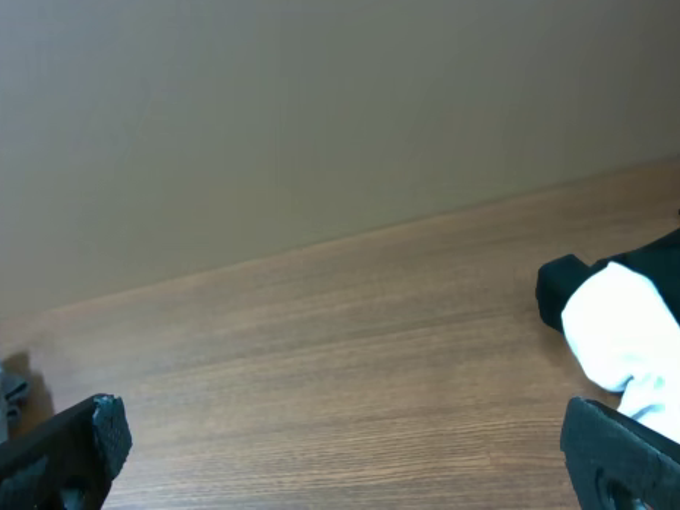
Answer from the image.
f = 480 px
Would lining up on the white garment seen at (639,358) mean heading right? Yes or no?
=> Yes.
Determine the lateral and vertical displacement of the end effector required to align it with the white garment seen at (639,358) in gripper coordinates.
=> Right by 17.6 centimetres, down by 10.9 centimetres.
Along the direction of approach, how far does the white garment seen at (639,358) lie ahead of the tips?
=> Around 15.9 centimetres.
